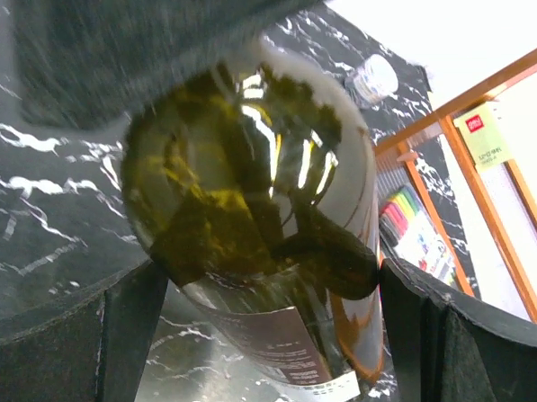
Prompt: Could you work out how far sideways the hand needs to shift to line up with the wine bottle near 248,166 in centimetres?
Response: left 0.2 centimeters

Prompt: Left or right of the claw is the white label near 325,395?
Response: right

